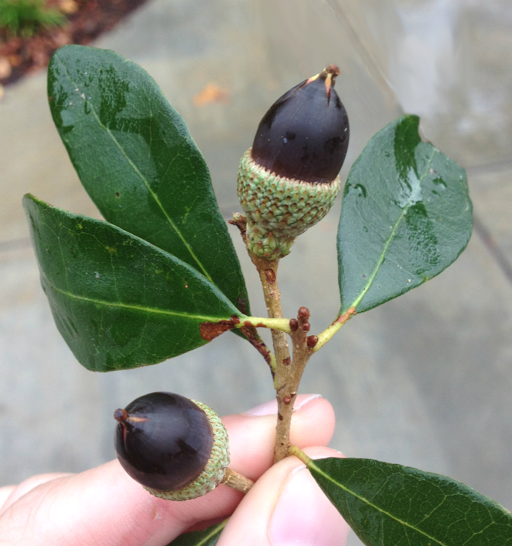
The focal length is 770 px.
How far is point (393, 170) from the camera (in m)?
0.143
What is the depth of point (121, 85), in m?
0.134
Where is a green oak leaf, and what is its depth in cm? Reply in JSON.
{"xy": [142, 160], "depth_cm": 13.6}
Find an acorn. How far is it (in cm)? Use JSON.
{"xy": [294, 164], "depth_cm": 11.4}
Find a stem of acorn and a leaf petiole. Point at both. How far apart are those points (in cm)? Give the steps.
Stem of acorn: at (282, 352), depth ≈ 13.0 cm
Leaf petiole: at (266, 323), depth ≈ 12.0 cm
Gap across the image ≈ 0.6 cm
Depth gap = 13.0 - 12.0 = 1.0 cm
Straight-line distance = sqrt(gap across the image^2 + depth gap^2) = sqrt(0.6^2 + 1.0^2) = 1.2 cm
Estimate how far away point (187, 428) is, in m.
0.119
